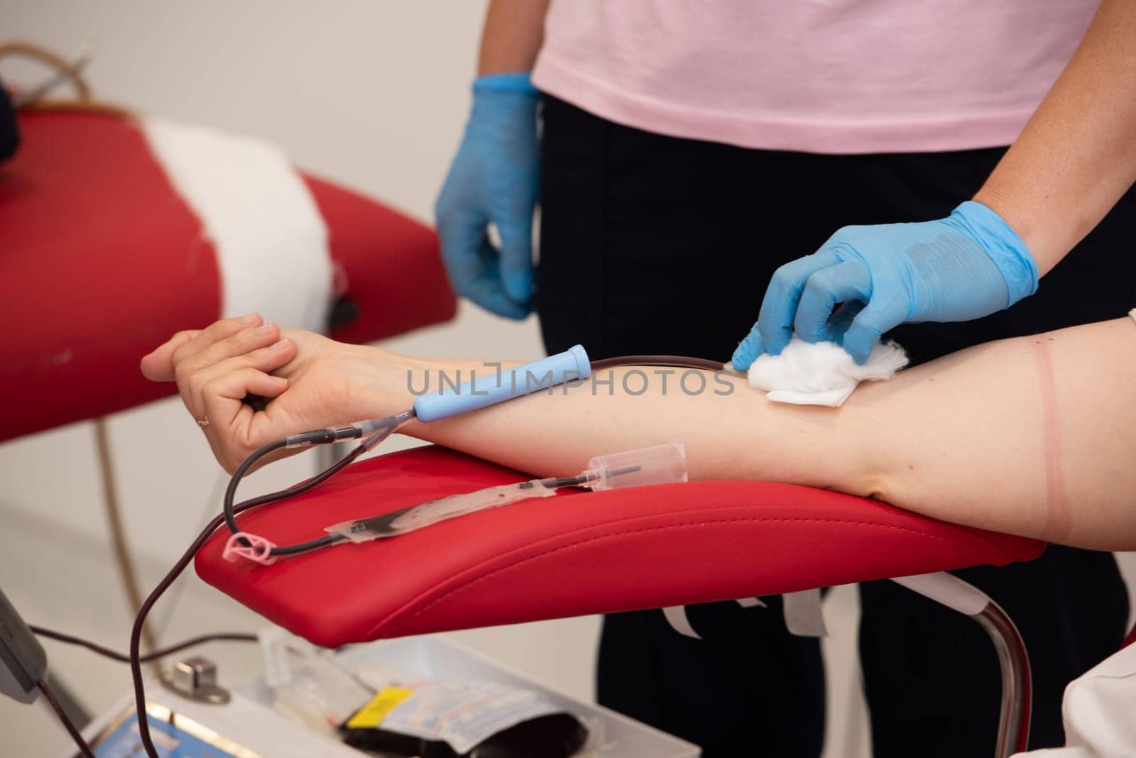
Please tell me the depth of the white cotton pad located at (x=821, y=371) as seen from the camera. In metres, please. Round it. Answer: 0.95 metres.
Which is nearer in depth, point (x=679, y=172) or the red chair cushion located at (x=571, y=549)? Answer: The red chair cushion located at (x=571, y=549).
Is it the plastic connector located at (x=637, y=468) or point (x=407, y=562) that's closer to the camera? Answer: Point (x=407, y=562).
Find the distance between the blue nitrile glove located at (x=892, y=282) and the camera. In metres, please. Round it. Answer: 0.92 metres.
